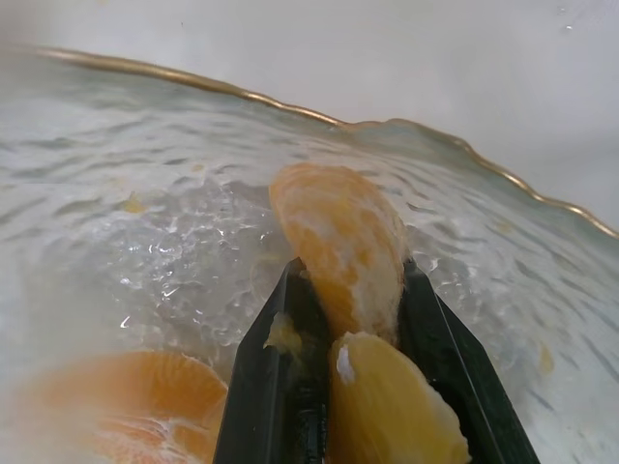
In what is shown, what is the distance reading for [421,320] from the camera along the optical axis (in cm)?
6.9

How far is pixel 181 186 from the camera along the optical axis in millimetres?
104

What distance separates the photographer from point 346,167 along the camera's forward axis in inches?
3.45

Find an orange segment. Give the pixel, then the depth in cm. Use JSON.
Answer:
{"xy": [338, 246], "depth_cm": 7.4}

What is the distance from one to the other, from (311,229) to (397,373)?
0.031 metres

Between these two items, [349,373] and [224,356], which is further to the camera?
[224,356]

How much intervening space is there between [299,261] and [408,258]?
0.025 m

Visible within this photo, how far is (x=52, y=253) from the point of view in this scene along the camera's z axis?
0.376ft

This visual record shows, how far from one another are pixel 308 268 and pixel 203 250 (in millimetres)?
40

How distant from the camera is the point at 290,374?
62 millimetres

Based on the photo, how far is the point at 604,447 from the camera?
99 millimetres

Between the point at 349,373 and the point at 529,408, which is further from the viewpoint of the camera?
the point at 529,408

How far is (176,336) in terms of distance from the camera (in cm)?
10.8

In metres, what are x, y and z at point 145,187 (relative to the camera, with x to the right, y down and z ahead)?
(-0.045, -0.014, 0.106)

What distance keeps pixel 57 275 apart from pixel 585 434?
0.511 feet

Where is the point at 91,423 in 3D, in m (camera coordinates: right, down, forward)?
(-0.058, 0.051, 0.103)

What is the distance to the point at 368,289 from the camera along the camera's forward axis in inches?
2.85

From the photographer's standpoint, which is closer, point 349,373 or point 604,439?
point 349,373
